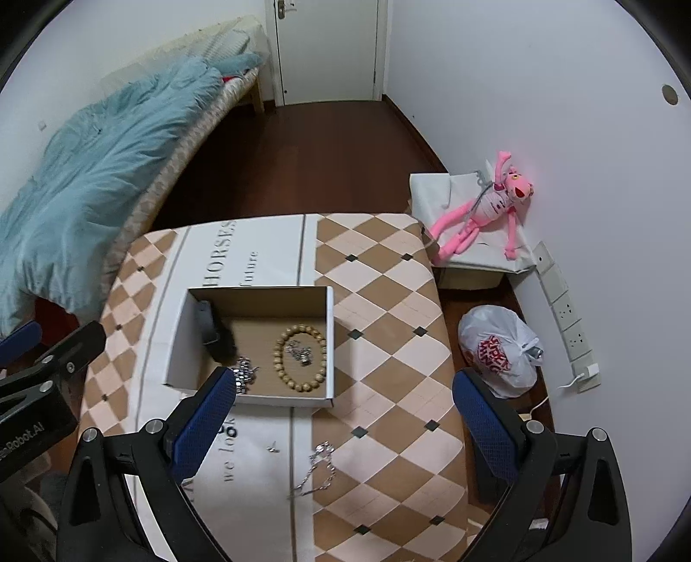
Input: How distant is the pink plush toy near 488,212 from the open cardboard box near 330,346 (inches)? Round it. Answer in JSON.
Output: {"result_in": 29}
Input: Which of these is closer to the viewer: the small stud near 273,447 or point 483,413? Answer in JSON.
Output: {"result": "point 483,413"}
Input: Checking: how far is the black smartwatch near 215,335 from my camera right now (inches)? Round it. Answer in JSON.
Output: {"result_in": 11}
Input: Please tell me the depth of the white plastic bag near 498,350 as seen from the camera. Give it in inches. Round it. Answer in JSON.
Output: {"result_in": 23}
Input: Distance from camera to the pink plush toy near 488,212 minus distance to the open cardboard box near 330,346: what is it (inches)? Round it. Answer in JSON.
Output: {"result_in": 18}
